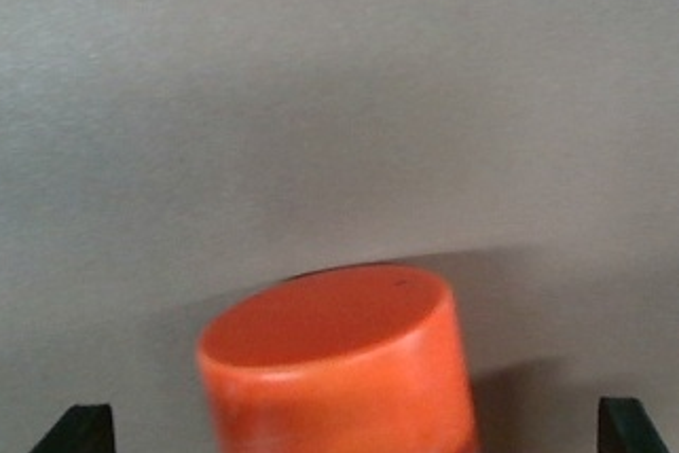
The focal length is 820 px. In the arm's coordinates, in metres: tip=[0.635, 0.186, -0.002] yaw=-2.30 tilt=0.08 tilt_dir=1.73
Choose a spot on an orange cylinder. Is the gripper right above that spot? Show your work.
Orange cylinder: pixel (333, 371)
Where the gripper would land: (361, 420)
Error right in the image ≈ 0.000 m
Error up in the image ≈ 0.025 m
Image right, in the arm's axes = (cos(yaw), sin(yaw)) = (cos(-2.30), sin(-2.30)) = (-0.666, -0.746)
Image up, in the arm's axes = (-sin(yaw), cos(yaw)) = (0.746, -0.666)
Move = error right × image right + error up × image up = 0.000 × (-0.666, -0.746) + 0.025 × (0.746, -0.666) = (0.019, -0.017) m
Goal = tip + move = (0.635, 0.186) + (0.019, -0.017) = (0.654, 0.169) m
Distance to move = √(0.019² + (-0.017)²) = 0.025 m
Lined up (within 0.02 m)? 0.025 ≥ 0.02, so no
